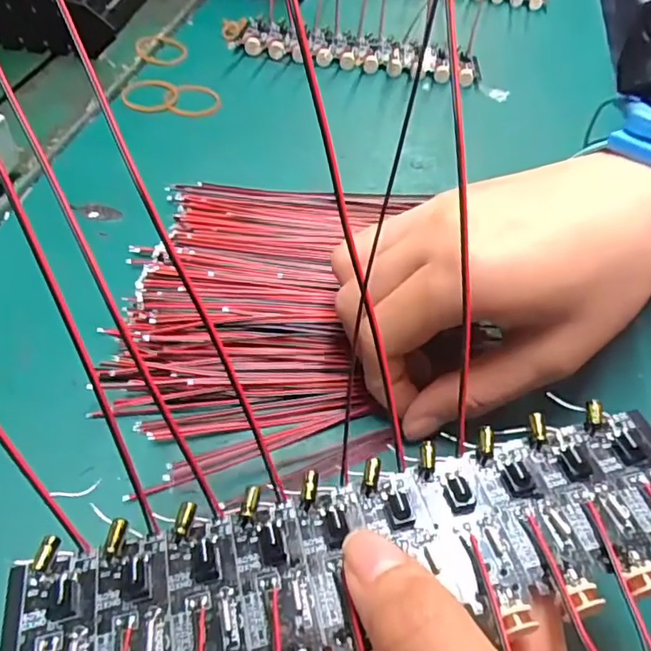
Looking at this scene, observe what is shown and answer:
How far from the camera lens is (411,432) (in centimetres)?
19.7

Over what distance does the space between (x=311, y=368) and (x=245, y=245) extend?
64 mm

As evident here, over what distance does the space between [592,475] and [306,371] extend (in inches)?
4.14

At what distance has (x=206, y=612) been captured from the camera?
0.403ft

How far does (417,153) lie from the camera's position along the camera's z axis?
1.039ft

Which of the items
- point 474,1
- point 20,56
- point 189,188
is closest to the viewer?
point 189,188

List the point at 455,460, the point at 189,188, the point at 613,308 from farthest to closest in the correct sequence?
1. the point at 189,188
2. the point at 613,308
3. the point at 455,460

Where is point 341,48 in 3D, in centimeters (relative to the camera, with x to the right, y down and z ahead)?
(1.1, -18.9, 38.1)

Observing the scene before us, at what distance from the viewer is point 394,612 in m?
0.104

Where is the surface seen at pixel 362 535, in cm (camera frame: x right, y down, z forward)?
(0.8, 4.8, 12.7)

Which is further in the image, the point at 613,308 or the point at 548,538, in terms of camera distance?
the point at 613,308

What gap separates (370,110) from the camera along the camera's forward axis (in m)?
0.356

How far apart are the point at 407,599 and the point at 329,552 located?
0.031 metres

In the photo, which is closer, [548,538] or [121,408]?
[548,538]

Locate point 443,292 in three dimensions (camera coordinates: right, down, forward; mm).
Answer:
(35, -10, 164)

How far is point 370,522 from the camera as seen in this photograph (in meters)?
0.136

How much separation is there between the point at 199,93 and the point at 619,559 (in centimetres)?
31.7

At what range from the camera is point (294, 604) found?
123mm

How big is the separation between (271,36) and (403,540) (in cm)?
35.3

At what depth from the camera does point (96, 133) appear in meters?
0.299

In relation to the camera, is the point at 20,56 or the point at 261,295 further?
the point at 20,56

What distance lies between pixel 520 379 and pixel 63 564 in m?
0.140

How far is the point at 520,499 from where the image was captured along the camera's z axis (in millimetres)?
139
